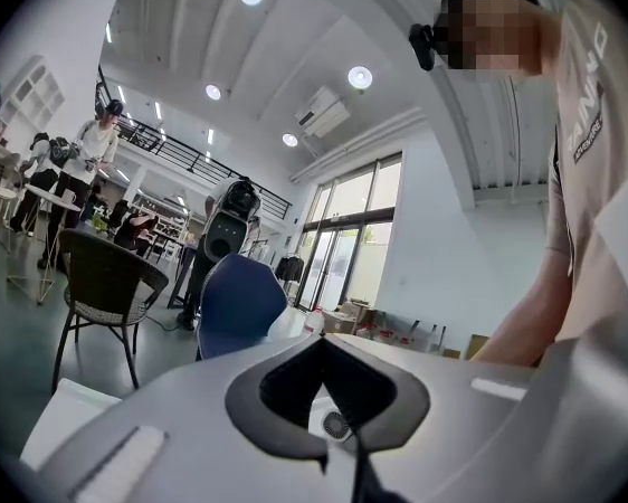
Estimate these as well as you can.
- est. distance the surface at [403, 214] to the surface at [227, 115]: 6.37 m.
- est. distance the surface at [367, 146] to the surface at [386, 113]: 1.02 m.
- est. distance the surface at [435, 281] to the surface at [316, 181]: 5.02 m.
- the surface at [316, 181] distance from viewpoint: 5.75 m.
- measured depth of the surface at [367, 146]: 4.06 m.
